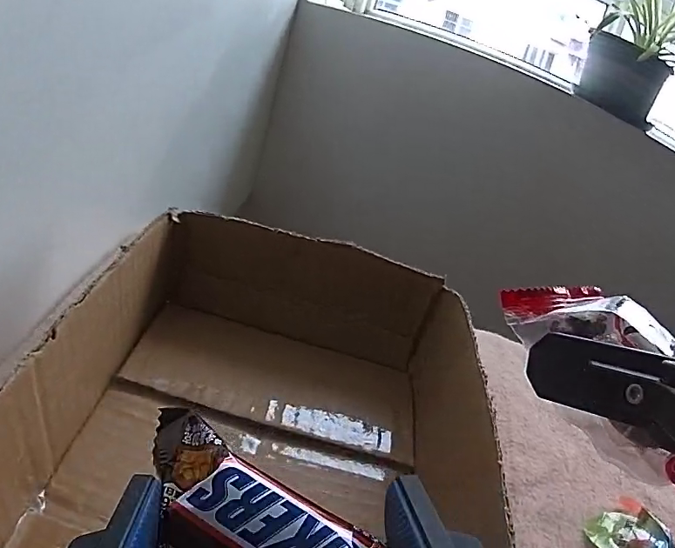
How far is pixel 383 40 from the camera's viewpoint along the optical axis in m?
0.722

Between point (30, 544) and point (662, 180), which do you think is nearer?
point (30, 544)

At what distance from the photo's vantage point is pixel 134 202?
1.270 feet

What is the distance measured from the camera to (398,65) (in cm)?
73.5

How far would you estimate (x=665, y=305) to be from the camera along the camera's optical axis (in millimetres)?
826

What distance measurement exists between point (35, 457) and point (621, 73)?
33.59 inches

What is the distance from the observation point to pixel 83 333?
200 mm

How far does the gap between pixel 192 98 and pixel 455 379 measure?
336mm

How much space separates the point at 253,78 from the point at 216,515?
59.8cm

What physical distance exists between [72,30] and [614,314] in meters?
0.264

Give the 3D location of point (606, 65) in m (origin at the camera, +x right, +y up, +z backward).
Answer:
(0.418, 0.331, -0.711)

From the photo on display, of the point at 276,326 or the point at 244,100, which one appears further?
the point at 244,100

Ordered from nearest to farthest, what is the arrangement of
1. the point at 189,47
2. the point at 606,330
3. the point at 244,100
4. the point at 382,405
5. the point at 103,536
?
the point at 103,536 < the point at 606,330 < the point at 382,405 < the point at 189,47 < the point at 244,100

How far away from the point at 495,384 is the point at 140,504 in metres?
0.287

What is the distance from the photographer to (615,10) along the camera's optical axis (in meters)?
0.635

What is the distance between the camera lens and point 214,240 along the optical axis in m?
0.297

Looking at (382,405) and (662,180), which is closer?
(382,405)

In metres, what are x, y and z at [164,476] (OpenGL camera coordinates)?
(-0.039, -0.045, -0.110)

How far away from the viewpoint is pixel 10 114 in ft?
0.655

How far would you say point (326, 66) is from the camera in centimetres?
74.6

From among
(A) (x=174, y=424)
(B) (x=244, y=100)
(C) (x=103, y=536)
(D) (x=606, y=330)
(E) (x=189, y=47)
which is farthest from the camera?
(B) (x=244, y=100)

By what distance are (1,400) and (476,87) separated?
2.425 ft

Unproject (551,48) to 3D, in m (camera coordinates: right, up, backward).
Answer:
(0.636, 0.676, -1.394)
